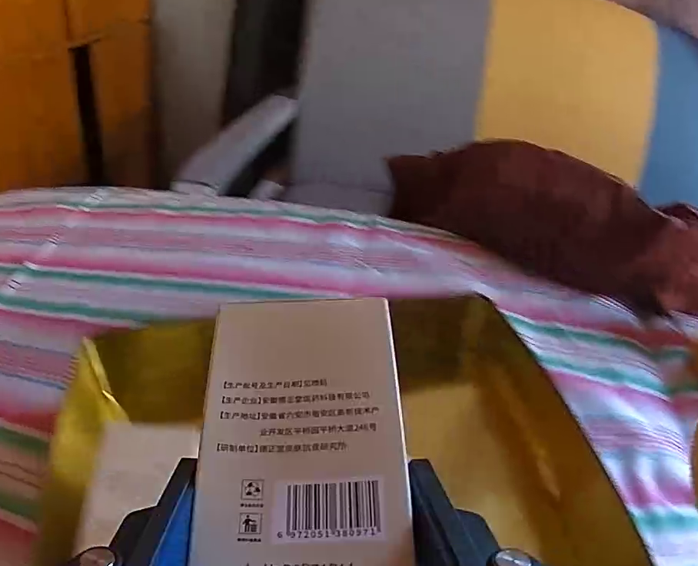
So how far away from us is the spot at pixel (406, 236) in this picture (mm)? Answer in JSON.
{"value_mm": 463}
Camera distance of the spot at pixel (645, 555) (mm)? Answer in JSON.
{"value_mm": 163}
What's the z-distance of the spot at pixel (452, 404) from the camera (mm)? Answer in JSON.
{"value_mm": 298}
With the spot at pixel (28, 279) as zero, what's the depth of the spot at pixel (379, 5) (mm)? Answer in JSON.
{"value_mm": 470}
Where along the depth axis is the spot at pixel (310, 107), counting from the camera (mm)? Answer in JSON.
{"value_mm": 926}
